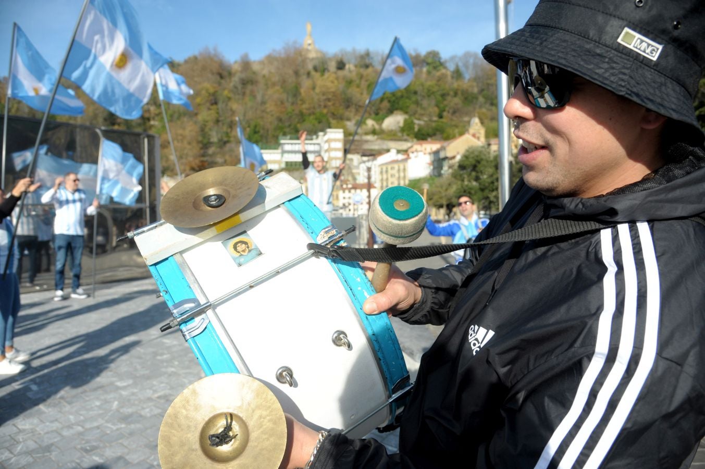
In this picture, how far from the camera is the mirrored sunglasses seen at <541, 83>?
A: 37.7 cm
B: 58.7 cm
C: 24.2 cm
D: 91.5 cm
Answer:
D
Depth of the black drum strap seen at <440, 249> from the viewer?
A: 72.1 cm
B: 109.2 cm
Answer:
B
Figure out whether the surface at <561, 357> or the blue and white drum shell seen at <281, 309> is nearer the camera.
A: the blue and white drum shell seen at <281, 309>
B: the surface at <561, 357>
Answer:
B
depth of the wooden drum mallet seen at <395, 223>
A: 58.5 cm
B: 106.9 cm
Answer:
B
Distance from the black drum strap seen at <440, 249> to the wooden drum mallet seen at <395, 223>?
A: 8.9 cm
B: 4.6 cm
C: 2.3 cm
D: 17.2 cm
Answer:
A
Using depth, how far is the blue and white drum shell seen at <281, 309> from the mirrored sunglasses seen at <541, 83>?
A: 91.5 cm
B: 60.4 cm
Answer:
B
